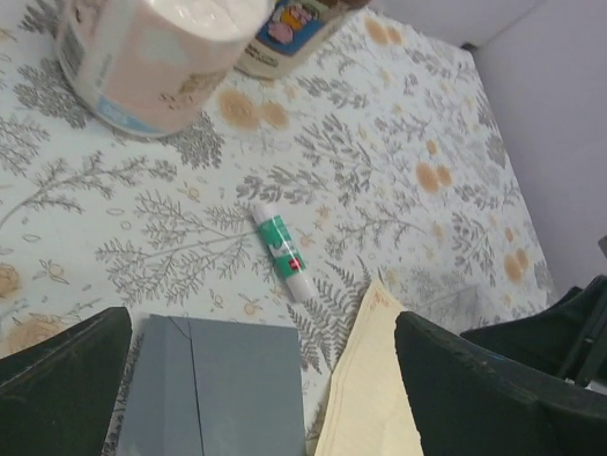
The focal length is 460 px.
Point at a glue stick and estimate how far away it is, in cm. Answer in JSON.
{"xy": [288, 260], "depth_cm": 35.5}
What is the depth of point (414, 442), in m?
0.398
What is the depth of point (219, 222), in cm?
34.8
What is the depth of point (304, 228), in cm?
39.8
